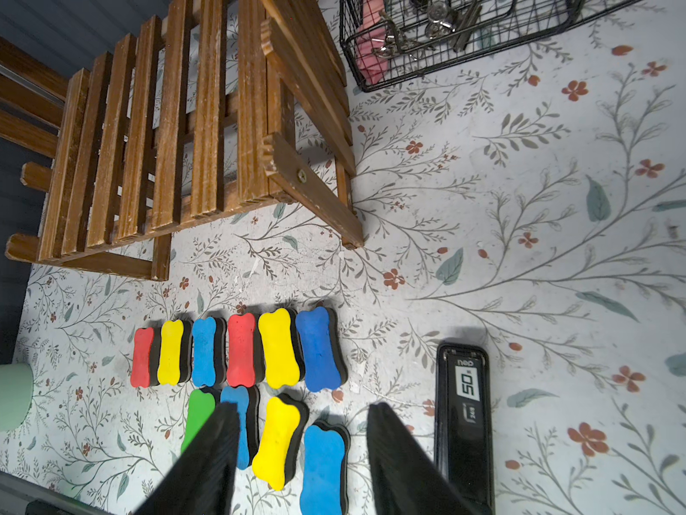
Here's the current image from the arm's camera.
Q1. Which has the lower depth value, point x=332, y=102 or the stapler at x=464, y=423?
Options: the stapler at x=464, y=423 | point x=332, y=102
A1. the stapler at x=464, y=423

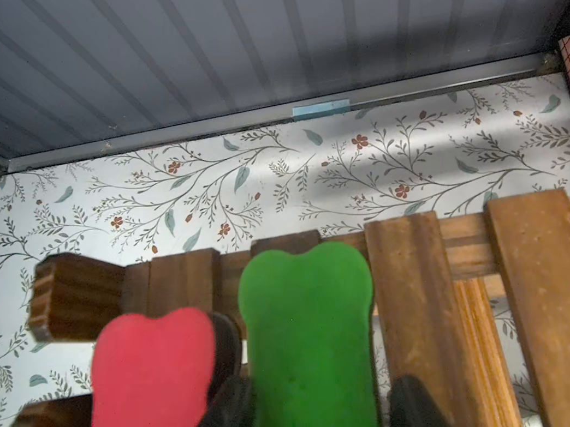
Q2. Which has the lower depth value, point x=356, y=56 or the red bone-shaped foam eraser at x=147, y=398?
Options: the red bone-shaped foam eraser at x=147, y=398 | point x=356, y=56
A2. the red bone-shaped foam eraser at x=147, y=398

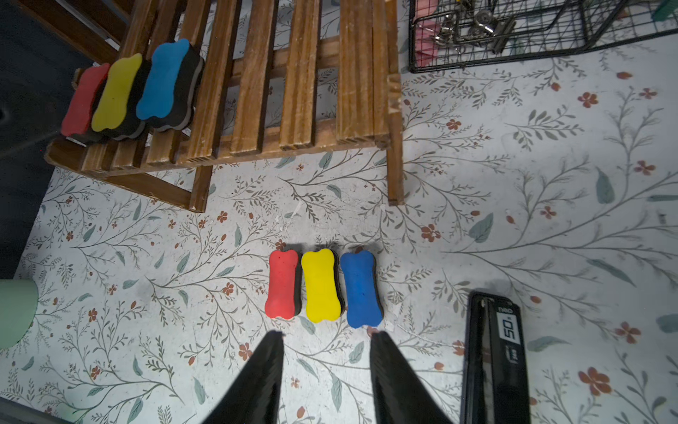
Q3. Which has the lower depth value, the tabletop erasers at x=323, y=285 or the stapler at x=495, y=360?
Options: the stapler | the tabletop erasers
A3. the stapler

